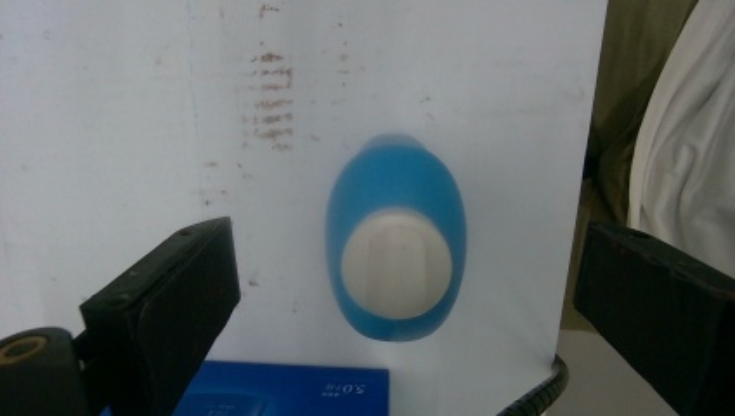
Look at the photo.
Q: Please estimate how far the surface at (x=156, y=89) lies from the surface at (x=524, y=77). No need to be exact.
A: 0.27 m.
Q: How far away from the viewer does the surface at (x=156, y=89) sit? No need to be exact.
A: 0.28 m.
Q: What's the straight distance from the surface at (x=602, y=285) over to the surface at (x=35, y=273)? No need to be exact.
A: 0.41 m.
Q: Work out how far the surface at (x=444, y=273) is from the camera's viewpoint. No need to be exact.
A: 0.11 m.
Q: In this image, which is closer: the surface at (x=524, y=77) or the surface at (x=35, y=273)?
A: The surface at (x=524, y=77).
Q: How far away from the viewer does the surface at (x=160, y=231) sit? No need to be exact.
A: 0.30 m.
